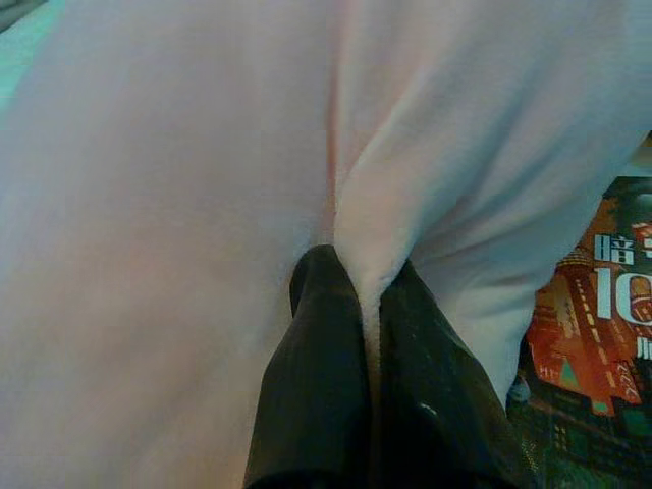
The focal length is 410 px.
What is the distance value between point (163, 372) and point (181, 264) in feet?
0.07

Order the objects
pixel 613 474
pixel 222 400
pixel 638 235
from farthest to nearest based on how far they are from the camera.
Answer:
1. pixel 638 235
2. pixel 613 474
3. pixel 222 400

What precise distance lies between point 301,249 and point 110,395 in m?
0.05

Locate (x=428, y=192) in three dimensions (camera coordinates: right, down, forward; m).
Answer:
(0.021, -0.010, 0.083)

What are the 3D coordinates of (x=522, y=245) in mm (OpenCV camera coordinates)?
(53, 1, 110)

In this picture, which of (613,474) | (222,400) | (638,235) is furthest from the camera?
(638,235)

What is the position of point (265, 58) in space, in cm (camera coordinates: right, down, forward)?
(-1.4, -4.3, 9.6)

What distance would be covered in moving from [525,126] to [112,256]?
9.5 centimetres

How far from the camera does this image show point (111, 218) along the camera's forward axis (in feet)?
0.29

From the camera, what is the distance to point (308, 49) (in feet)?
0.31

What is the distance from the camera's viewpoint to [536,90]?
91 mm

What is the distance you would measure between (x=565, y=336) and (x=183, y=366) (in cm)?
14.8

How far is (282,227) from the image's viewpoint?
9.4 cm

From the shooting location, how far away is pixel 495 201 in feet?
0.31

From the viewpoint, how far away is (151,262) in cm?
9.0

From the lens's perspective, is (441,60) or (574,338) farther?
(574,338)

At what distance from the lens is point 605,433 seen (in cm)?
14.4

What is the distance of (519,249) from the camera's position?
0.366 feet

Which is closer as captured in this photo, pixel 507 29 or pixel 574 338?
pixel 507 29

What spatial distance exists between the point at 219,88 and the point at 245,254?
0.04 metres

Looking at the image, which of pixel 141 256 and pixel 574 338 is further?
pixel 574 338

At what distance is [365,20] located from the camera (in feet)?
0.30

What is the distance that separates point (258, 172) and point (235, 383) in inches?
1.83
